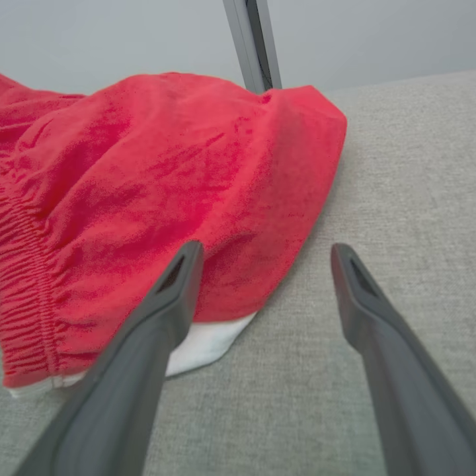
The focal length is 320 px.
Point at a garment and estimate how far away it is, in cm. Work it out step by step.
Position in the image: (133, 184)
Edges: (45, 389), (97, 92)
Size in the image = sqrt((97 - 45)^2 + (389 - 92)^2) = 302 px
Real size: about 14.1 cm
Depth = focal length * real size / size in the image = 320 * 14.1 / 302 = 14.9 cm
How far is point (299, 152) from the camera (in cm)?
16.8
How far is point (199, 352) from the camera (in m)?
0.134
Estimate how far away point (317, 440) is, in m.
0.108
